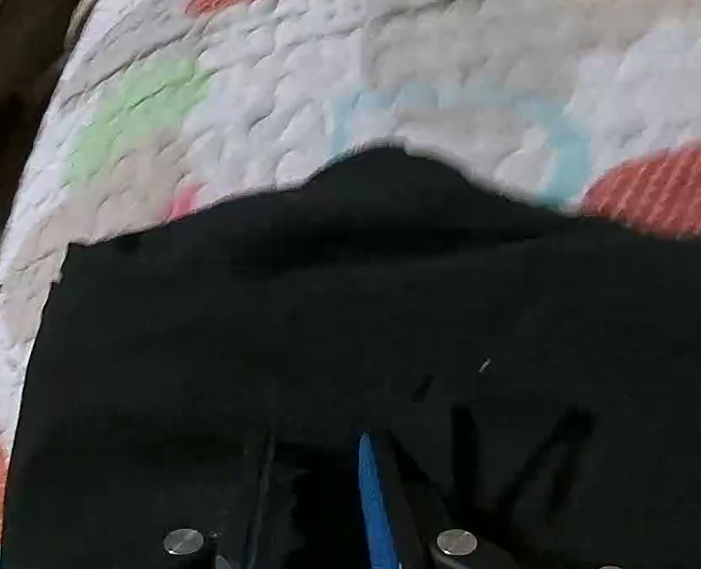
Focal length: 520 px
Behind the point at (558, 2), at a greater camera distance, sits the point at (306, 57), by 0.04m.
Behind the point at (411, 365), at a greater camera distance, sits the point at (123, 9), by 0.19m.
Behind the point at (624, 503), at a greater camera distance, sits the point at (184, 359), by 0.05m.
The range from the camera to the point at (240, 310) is 0.15m.
